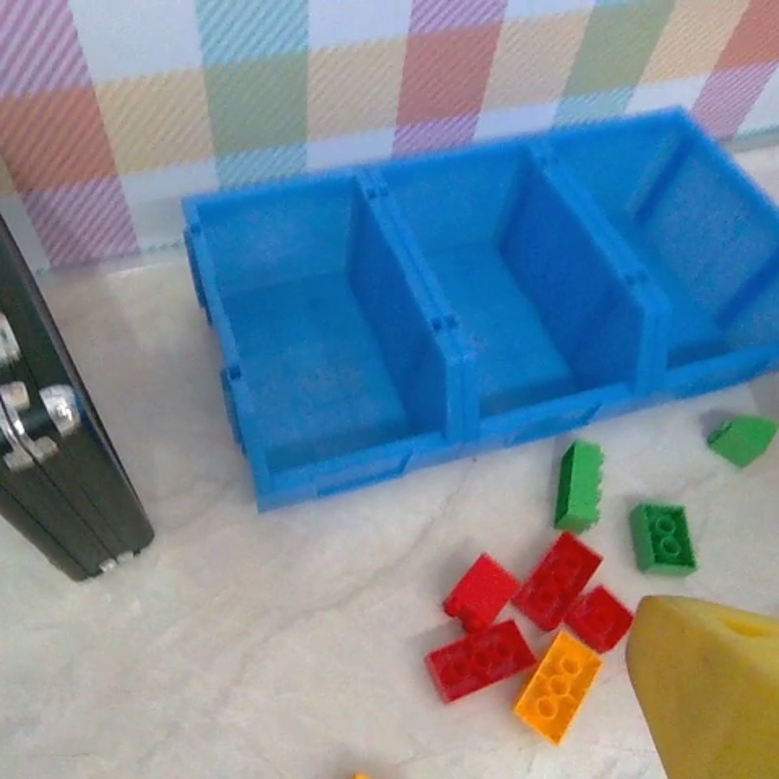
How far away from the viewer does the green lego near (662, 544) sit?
It's 17.9 inches away.
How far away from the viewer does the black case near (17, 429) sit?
It's 11.0 inches away.
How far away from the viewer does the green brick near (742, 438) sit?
It's 19.2 inches away.
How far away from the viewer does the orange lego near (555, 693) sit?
It's 15.9 inches away.
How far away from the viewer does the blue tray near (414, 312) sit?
It's 18.3 inches away.
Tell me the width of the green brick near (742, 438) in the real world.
1.6 inches or so.
